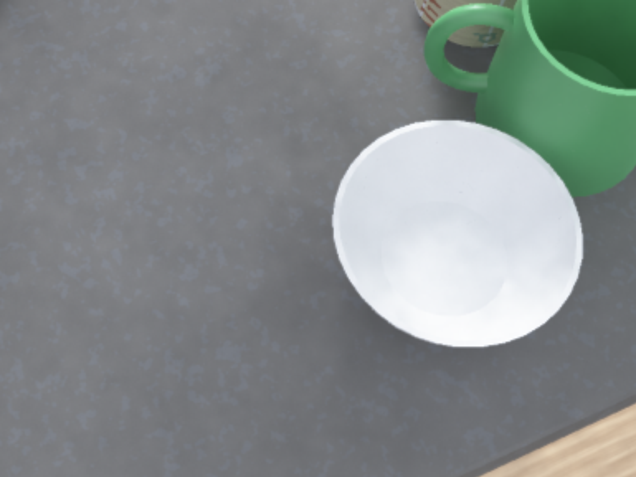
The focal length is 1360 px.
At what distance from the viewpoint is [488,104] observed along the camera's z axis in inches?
27.36

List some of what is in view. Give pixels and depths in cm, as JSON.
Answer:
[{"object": "mug", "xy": [602, 37], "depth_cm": 72.1}, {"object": "bowl", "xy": [458, 233], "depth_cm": 68.5}]

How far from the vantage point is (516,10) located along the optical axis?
64.3 centimetres

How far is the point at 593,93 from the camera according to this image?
619 mm

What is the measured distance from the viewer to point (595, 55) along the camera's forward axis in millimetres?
735

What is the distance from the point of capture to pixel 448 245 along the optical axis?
26.82 inches

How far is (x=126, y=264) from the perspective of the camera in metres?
0.661

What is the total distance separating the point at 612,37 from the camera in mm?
717
